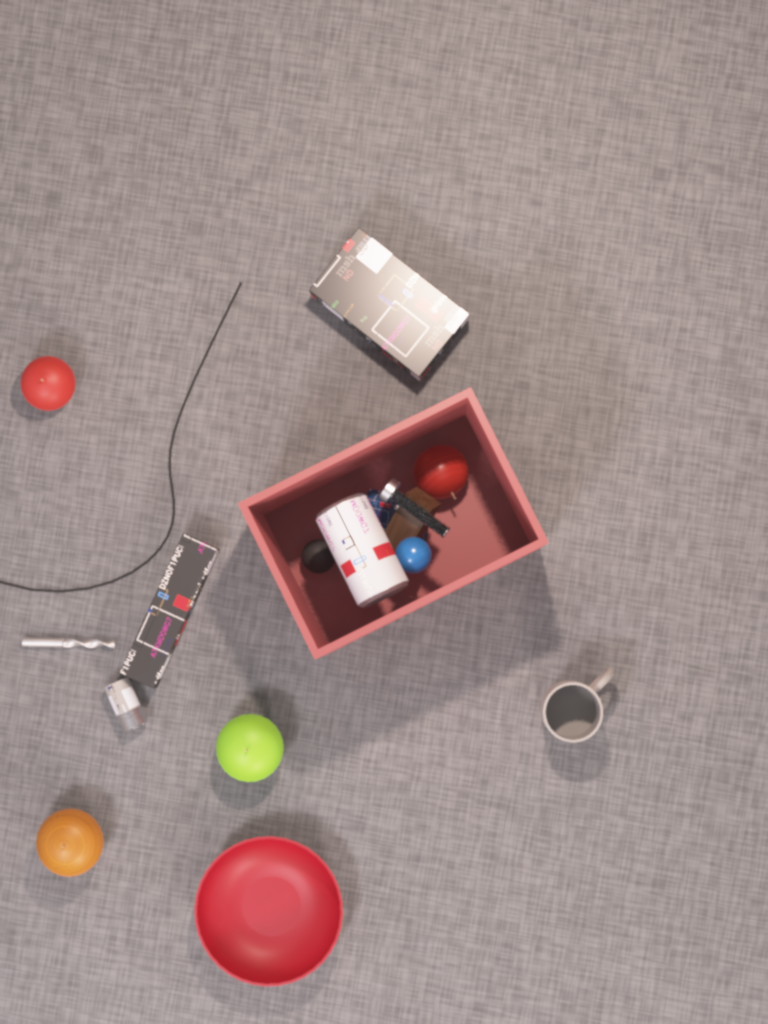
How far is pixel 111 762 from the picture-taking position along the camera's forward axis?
2667mm

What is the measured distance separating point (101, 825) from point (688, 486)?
2.777 ft

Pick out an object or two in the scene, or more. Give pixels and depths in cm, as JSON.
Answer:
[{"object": "can", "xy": [362, 550], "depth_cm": 247.8}, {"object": "bolt", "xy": [412, 507], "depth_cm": 251.5}]

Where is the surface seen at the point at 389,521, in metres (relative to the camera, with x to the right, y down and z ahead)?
(0.007, 0.012, 2.581)

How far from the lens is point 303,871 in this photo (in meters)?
2.645

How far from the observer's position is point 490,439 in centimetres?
245.2

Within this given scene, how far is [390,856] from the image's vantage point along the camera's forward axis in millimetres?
2652

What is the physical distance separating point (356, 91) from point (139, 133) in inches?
11.02

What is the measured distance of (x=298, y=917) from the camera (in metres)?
2.648

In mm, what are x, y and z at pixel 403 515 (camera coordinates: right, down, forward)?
(23, 4, 2538)

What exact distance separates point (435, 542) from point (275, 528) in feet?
0.660

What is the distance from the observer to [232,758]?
8.502ft

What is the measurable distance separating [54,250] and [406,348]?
47.1cm

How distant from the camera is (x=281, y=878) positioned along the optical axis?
2.651 metres

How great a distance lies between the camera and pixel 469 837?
8.695ft
